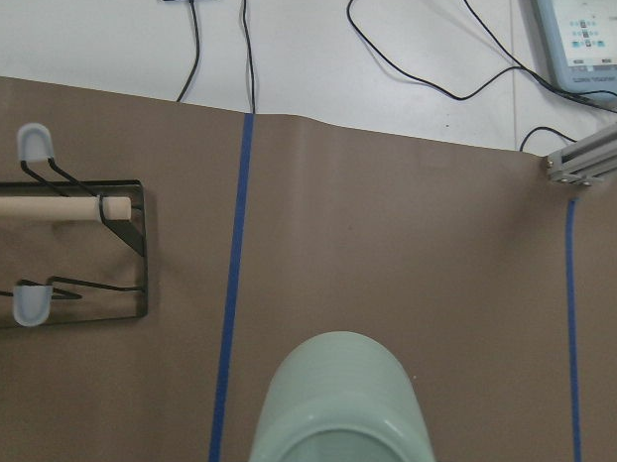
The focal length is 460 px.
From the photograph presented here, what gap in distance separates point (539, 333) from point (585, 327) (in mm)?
65

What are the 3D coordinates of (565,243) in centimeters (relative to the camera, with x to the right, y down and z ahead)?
(31.1, 1.5, 55.6)

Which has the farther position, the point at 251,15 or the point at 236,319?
the point at 251,15

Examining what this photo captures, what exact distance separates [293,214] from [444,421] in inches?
10.69

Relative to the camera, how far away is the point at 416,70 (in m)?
0.672

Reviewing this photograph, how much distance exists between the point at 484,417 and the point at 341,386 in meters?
0.429

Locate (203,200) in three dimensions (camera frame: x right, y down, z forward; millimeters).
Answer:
(-107, -31, 471)

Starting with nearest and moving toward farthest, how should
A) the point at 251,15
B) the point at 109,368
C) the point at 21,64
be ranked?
the point at 109,368 < the point at 21,64 < the point at 251,15

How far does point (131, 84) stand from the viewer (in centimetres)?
57.7

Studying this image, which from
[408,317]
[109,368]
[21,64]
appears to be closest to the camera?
[109,368]

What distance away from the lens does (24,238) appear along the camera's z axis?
427 mm

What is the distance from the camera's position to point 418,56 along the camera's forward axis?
0.678 metres

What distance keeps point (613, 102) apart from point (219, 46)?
24.43 inches

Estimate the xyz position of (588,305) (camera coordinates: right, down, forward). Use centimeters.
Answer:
(33.4, 8.9, 54.8)

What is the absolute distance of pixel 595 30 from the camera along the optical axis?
0.742m

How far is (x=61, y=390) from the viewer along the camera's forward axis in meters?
0.412

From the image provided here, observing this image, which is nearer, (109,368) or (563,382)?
(109,368)

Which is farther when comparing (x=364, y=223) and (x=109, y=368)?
(x=364, y=223)

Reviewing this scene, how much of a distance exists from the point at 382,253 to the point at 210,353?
0.679ft

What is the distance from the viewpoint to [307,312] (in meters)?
0.473

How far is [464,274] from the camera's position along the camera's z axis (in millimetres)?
519

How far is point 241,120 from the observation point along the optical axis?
494 millimetres

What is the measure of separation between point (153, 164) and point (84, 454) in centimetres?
27.7
